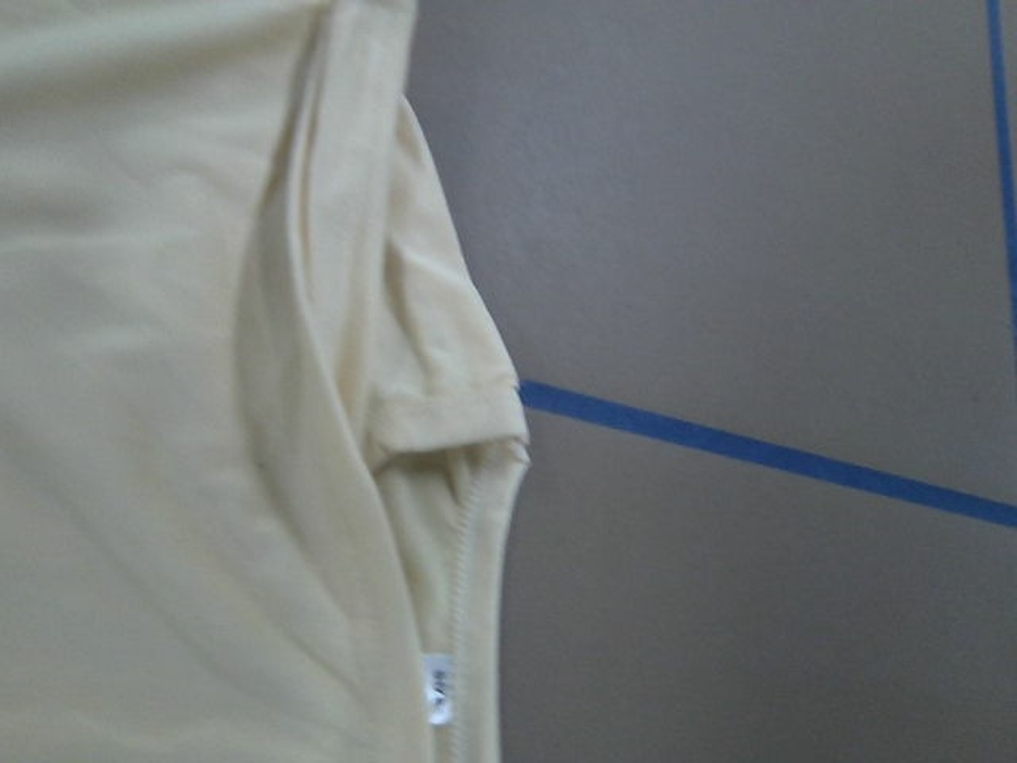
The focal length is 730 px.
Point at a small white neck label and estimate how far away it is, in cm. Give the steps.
Position in the image: (436, 663)
Edge pixels: (438, 654), (438, 724)
Apparent size = 724 - 654 = 70 px
True size ≈ 2.0 cm
Depth = focal length * true size / apparent size = 730 * 2.0 / 70 = 20.9 cm
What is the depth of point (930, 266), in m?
0.354
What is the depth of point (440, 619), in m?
0.229
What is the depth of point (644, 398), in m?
0.279
